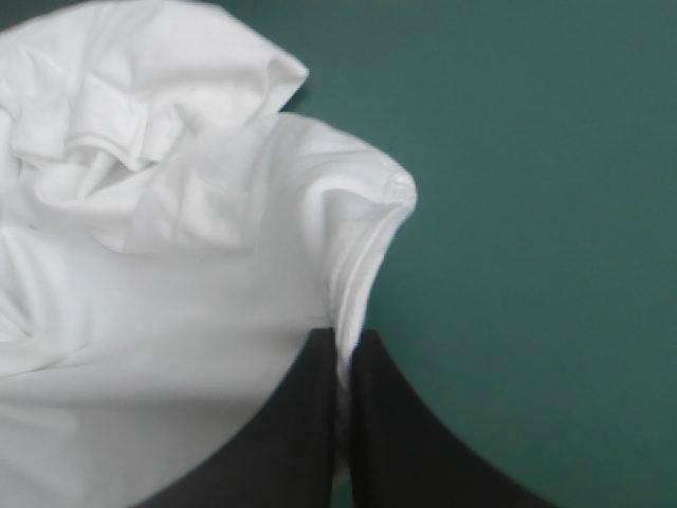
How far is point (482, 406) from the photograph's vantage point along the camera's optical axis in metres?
0.308

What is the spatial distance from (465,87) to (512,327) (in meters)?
0.148

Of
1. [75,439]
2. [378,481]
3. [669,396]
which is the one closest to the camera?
[378,481]

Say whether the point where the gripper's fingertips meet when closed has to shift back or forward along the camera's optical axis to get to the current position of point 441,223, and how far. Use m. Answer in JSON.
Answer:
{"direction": "forward", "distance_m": 0.195}

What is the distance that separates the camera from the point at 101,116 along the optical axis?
30.2cm

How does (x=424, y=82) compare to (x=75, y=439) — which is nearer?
(x=75, y=439)

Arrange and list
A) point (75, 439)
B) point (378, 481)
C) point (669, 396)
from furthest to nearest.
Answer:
point (669, 396) → point (75, 439) → point (378, 481)

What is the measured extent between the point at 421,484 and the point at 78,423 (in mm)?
232

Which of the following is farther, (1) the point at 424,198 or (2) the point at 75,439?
(1) the point at 424,198

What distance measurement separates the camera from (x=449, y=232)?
31.7 centimetres

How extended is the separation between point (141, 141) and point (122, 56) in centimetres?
5.0

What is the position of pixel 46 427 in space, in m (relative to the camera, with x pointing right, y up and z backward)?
(-0.137, -0.093, -0.249)

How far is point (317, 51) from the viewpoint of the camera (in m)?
0.322

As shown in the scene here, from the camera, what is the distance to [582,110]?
322mm

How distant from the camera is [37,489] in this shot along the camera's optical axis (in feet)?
0.790

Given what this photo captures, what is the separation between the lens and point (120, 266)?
11.54 inches

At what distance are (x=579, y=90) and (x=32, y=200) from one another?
32.9 cm

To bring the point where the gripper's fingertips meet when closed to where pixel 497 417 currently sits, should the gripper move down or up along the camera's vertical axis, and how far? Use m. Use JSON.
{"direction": "down", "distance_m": 0.078}

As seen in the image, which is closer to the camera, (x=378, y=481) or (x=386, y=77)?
(x=378, y=481)

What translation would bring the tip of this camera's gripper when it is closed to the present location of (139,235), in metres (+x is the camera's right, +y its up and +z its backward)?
(-0.112, 0.029, -0.171)

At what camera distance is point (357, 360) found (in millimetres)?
101

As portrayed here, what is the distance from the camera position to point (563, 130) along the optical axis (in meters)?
0.321

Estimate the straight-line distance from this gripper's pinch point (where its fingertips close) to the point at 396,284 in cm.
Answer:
19.5

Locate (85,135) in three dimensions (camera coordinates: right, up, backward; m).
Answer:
(-0.143, 0.053, -0.298)

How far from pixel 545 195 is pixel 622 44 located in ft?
0.346

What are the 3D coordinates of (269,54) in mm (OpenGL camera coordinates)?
(-40, 103, -310)

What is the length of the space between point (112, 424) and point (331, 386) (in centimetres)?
18.8
